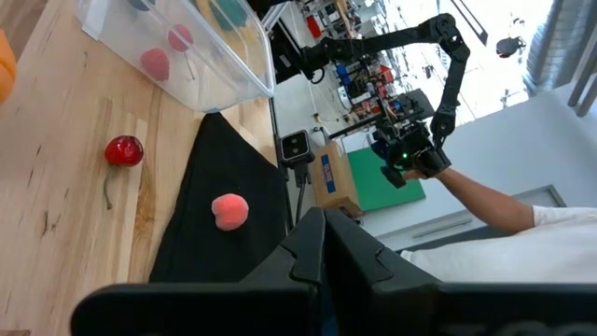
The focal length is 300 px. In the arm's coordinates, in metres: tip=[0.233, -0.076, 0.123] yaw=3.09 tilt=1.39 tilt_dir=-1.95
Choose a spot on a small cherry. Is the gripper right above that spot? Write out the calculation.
Small cherry: at (123, 153)
Going straight down, the gripper lands at: (74, 310)
Error right in the picture ≈ -0.031 m (as if seen from straight overhead; perspective puts the point's pixel right of the landing spot)
Error up in the picture ≈ 0.089 m
Picture right, in the arm's axes = (cos(yaw), sin(yaw)) = (cos(3.09), sin(3.09)) = (-0.999, 0.052)
Picture up, in the arm's axes = (-sin(yaw), cos(yaw)) = (-0.052, -0.999)
Move = error right * picture right + error up * picture up = -0.031 * (-0.999, 0.052) + 0.089 * (-0.052, -0.999) = (0.026, -0.091) m
Goal = tip + move = (0.233, -0.076) + (0.026, -0.091) = (0.259, -0.167) m
Distance to move = sqrt(0.026^2 + (-0.091)^2) = 0.095 m
Lined up (within 0.02 m)? 0.095 >= 0.02, so no
